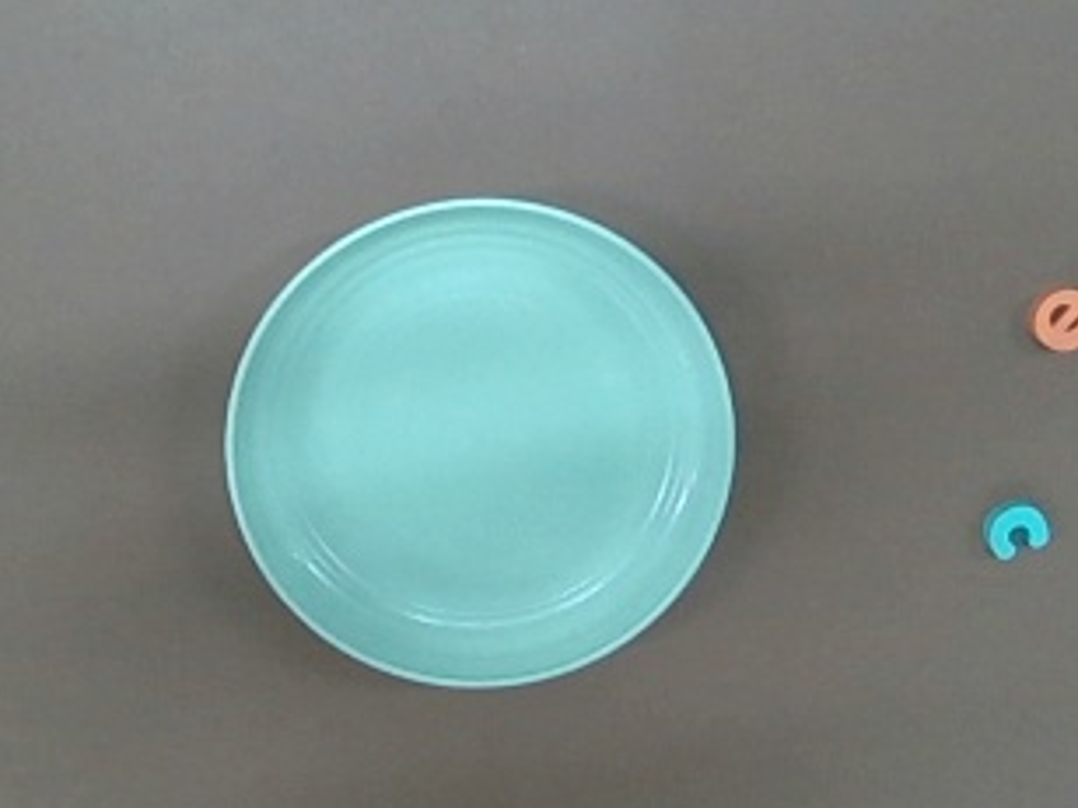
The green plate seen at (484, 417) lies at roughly 547 millimetres from the camera.
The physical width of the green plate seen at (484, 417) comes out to 197 millimetres.
